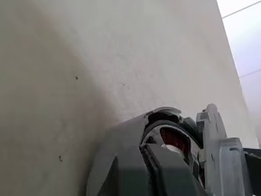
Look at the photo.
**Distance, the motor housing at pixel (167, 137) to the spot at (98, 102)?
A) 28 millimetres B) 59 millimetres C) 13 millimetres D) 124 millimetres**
B)

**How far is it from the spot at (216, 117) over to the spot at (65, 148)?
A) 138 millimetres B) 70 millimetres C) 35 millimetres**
B)

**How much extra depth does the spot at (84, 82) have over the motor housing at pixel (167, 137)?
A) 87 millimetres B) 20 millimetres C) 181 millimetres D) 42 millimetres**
D)

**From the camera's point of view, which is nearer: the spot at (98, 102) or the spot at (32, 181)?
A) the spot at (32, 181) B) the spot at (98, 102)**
A)

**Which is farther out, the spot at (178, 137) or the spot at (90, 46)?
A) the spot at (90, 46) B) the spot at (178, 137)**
A)

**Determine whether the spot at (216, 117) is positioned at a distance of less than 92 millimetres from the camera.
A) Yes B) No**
B)

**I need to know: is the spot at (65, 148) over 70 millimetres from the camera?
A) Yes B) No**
A)

